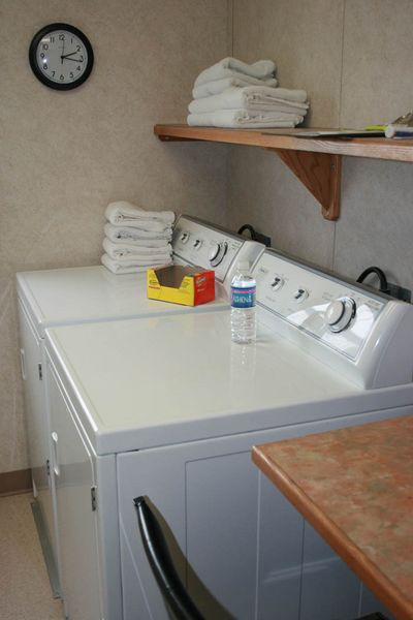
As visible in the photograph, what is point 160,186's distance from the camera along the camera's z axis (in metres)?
2.95

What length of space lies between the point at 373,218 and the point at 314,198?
0.34 m

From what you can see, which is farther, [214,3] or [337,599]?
[214,3]

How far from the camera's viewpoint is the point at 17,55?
2625 millimetres

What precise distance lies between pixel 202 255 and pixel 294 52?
761mm

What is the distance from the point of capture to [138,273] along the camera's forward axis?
2707mm

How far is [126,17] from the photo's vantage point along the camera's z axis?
2719mm

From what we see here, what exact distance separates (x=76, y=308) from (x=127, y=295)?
22cm

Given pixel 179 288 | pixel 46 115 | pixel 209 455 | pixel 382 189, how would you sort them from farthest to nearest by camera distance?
1. pixel 46 115
2. pixel 179 288
3. pixel 382 189
4. pixel 209 455

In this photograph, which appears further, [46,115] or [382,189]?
[46,115]

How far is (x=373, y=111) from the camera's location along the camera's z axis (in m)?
1.88

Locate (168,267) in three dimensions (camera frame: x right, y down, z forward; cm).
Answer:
(-13, -15, 242)

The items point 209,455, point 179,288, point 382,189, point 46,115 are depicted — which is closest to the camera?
point 209,455

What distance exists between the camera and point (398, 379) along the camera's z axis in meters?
1.61

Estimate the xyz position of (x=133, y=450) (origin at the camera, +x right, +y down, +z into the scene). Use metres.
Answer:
(-0.15, 0.29, 1.41)

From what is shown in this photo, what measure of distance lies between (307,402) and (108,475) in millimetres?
453

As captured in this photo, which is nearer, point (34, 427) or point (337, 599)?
point (337, 599)

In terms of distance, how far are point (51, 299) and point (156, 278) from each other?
375mm

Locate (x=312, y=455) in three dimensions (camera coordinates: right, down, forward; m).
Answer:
(0.18, 0.25, 1.20)

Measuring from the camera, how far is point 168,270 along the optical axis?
2.40 metres

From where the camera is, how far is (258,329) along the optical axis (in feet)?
6.63

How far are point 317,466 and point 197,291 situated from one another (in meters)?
1.12

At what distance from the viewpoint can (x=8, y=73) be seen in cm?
263
